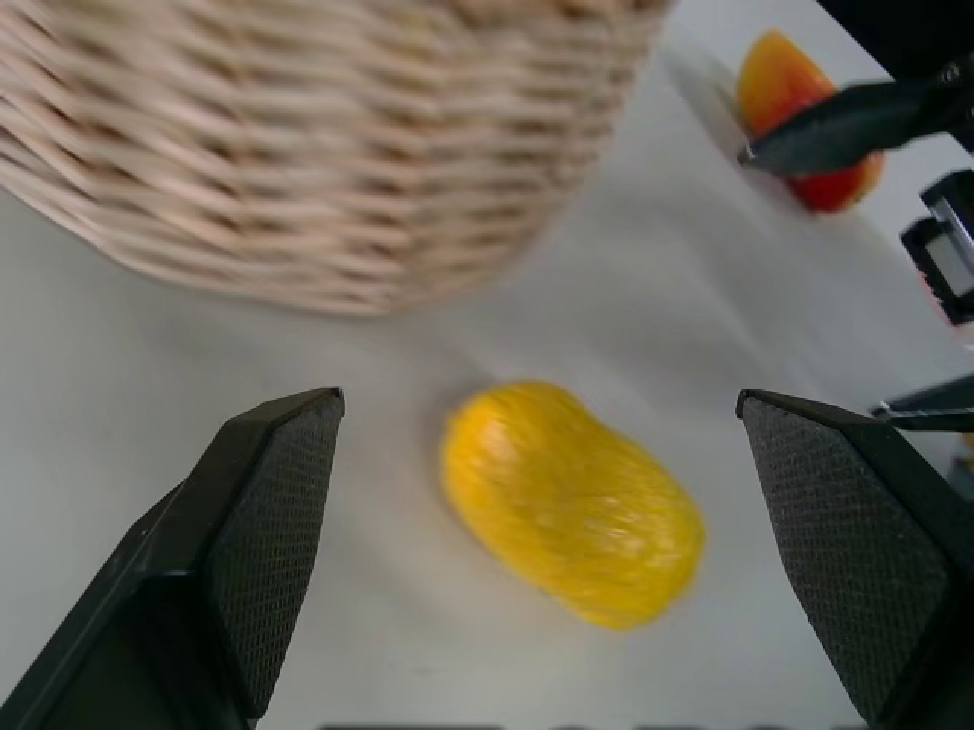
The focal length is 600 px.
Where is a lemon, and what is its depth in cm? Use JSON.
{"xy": [563, 498], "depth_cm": 14.6}
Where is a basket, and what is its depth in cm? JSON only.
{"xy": [326, 155], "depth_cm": 12.8}
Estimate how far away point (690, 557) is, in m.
0.153
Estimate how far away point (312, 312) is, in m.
0.169
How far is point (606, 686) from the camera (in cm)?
15.6
